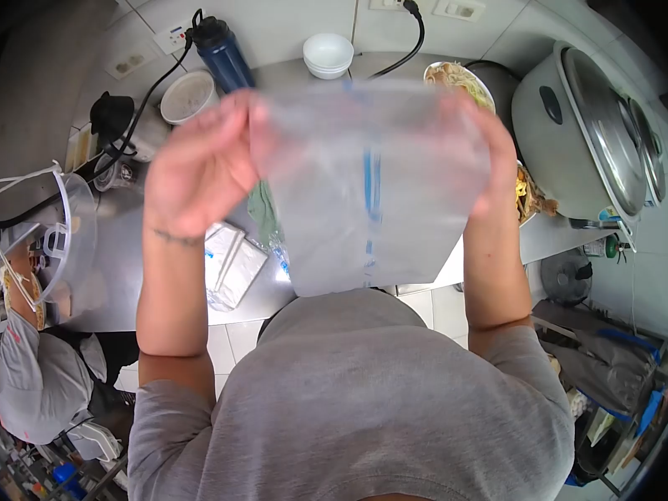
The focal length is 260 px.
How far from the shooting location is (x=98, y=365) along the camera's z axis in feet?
1.805

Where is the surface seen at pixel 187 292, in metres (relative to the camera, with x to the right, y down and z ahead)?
(-0.137, 0.039, 0.211)

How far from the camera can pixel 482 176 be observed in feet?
0.453

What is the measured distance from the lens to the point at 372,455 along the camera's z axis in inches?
5.19

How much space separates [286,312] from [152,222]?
0.791ft

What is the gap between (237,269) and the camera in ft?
1.638

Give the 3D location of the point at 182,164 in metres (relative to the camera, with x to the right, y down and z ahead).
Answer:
(-0.091, -0.053, 0.130)

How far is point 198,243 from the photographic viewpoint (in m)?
0.194

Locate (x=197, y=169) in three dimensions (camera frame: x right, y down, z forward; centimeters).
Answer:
(-8.8, -5.4, 14.4)

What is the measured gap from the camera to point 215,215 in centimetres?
17.6

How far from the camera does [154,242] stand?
0.560 ft

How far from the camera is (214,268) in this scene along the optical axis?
48.2 cm

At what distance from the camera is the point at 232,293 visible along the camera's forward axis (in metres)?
0.503
